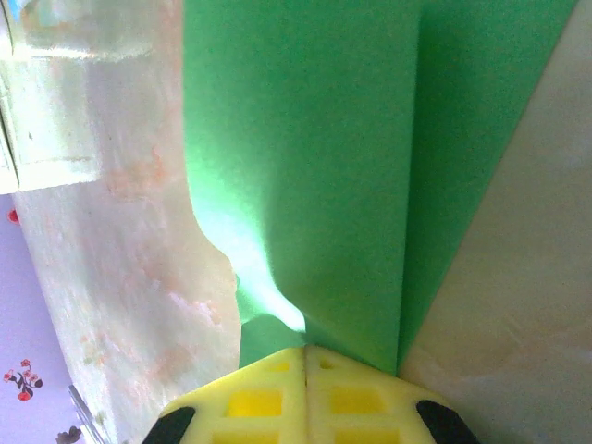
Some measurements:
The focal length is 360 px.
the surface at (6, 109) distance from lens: 13.8in
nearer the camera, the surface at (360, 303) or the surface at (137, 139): The surface at (360, 303)
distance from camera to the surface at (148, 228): 6.1in
